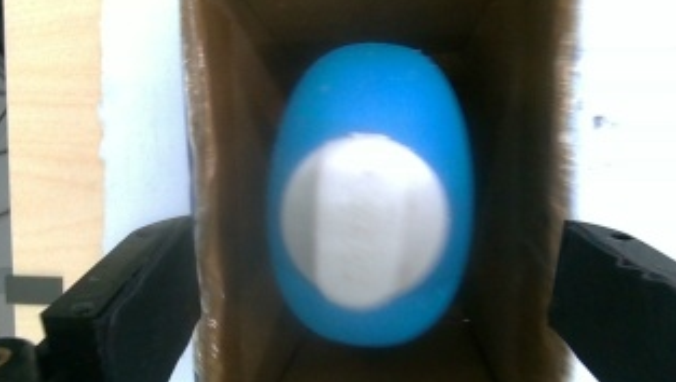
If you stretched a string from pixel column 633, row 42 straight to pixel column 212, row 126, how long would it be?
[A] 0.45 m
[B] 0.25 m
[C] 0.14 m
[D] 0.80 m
[B] 0.25 m
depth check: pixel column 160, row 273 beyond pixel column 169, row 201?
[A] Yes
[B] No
[B] No
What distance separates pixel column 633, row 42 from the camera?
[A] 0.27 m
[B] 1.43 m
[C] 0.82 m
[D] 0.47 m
[A] 0.27 m
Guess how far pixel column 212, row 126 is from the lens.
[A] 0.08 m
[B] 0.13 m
[B] 0.13 m
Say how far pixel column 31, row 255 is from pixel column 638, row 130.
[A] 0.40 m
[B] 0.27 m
[A] 0.40 m
